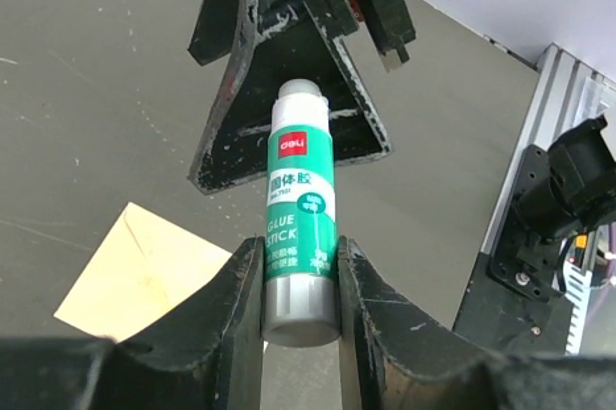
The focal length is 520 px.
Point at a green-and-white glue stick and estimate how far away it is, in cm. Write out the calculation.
Position in the image: (301, 236)
Edges: (267, 212), (335, 212)
Apparent size = 335 - 267 = 68 px
Actual size ~ 1.9 cm
Distance = focal length * actual size / apparent size = 520 * 1.9 / 68 = 14.5 cm
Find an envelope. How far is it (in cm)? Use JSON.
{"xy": [149, 264], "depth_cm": 43.2}
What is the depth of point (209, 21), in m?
0.258
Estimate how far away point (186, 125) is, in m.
0.509
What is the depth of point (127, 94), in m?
0.507
